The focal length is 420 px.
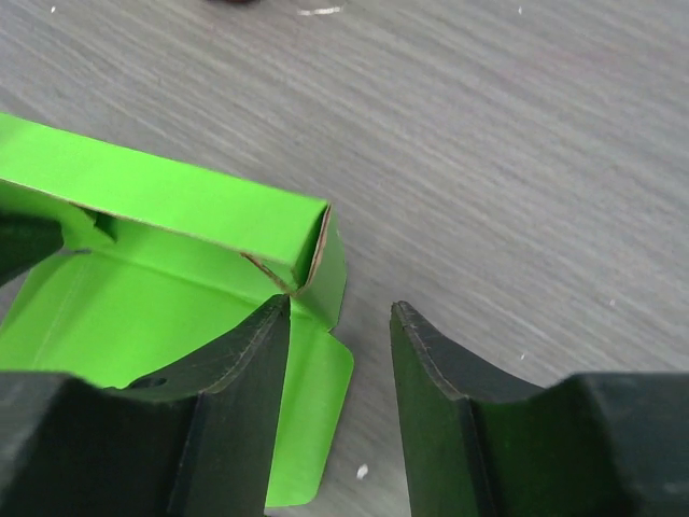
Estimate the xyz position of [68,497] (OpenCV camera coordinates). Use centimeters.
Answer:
(-2.4, 2.0, 3.5)

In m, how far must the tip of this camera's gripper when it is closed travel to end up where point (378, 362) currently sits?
0.05

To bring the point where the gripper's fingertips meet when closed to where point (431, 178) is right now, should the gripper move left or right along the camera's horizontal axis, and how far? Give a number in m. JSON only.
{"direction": "right", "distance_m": 0.045}

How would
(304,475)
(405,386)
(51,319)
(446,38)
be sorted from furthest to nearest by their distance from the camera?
1. (446,38)
2. (51,319)
3. (304,475)
4. (405,386)

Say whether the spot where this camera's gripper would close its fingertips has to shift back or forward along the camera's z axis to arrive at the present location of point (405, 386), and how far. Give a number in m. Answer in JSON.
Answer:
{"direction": "back", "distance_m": 0.047}

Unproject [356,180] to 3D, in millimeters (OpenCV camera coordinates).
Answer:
(5, -38, 209)

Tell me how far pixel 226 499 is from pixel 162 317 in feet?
0.43

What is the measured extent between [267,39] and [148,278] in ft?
0.48

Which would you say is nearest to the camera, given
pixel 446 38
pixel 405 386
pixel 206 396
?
pixel 206 396

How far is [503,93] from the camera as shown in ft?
0.72

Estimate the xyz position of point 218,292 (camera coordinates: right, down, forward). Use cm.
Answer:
(-5.9, 1.6, 19.3)

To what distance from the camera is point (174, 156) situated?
0.709ft

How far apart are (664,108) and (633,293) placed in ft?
0.34

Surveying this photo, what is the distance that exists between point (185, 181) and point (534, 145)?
0.571 ft

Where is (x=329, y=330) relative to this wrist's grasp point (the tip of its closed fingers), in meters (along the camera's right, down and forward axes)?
(-0.004, 0.014, 0.036)

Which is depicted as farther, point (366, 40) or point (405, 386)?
point (366, 40)

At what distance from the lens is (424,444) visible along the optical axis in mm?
78

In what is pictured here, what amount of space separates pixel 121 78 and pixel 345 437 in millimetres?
221

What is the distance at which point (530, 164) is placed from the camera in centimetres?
20.8

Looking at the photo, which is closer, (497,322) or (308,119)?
(497,322)

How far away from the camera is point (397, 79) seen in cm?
22.5

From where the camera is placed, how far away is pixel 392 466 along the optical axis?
172mm

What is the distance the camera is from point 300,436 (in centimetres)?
17.3

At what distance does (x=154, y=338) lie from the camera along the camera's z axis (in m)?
0.19

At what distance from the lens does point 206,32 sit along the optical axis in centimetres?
23.8

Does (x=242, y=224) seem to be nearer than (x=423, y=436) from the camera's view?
No

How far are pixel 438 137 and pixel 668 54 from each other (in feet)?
0.44
